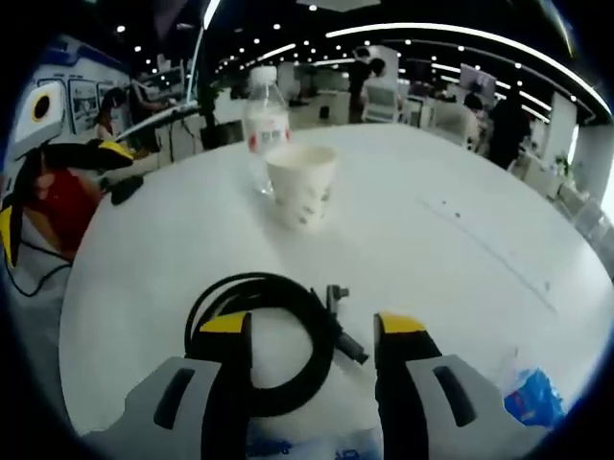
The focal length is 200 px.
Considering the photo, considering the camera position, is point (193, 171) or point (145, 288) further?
point (193, 171)

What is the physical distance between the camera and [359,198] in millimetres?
276

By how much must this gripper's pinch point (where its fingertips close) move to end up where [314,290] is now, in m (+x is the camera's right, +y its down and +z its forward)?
(-0.009, -0.003, 0.034)

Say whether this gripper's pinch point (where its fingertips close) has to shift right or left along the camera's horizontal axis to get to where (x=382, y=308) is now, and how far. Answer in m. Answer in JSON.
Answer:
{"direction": "right", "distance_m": 0.046}

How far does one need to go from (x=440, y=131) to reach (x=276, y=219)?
7.761ft

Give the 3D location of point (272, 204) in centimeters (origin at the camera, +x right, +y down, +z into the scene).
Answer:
(-5.0, -2.9, 26.5)

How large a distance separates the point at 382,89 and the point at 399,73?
1424 millimetres

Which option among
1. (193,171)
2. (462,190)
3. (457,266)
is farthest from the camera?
(193,171)

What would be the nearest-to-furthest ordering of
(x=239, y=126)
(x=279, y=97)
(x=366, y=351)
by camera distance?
(x=366, y=351) → (x=279, y=97) → (x=239, y=126)

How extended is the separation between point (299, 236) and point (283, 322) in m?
0.10

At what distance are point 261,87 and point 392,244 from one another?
0.24 metres

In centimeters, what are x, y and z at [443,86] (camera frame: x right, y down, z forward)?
(208.7, -220.7, 212.2)

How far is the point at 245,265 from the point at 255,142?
150 millimetres

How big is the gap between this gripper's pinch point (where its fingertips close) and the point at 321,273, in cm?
5.3

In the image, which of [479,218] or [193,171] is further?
[193,171]

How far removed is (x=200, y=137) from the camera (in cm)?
144.7

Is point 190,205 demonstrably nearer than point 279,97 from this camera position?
No

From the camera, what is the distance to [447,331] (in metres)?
0.12

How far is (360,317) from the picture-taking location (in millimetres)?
144

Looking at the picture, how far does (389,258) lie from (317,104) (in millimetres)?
4730

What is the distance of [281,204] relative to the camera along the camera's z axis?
202 millimetres

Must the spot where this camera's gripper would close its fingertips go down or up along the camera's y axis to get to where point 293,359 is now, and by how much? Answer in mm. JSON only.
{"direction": "down", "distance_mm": 37}

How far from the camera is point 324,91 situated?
12.514ft

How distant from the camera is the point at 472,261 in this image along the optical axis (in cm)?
18.0

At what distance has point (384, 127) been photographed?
2.276 feet

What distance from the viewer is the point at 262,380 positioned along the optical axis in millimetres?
105

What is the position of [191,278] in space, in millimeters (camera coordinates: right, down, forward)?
(-116, 50, 169)
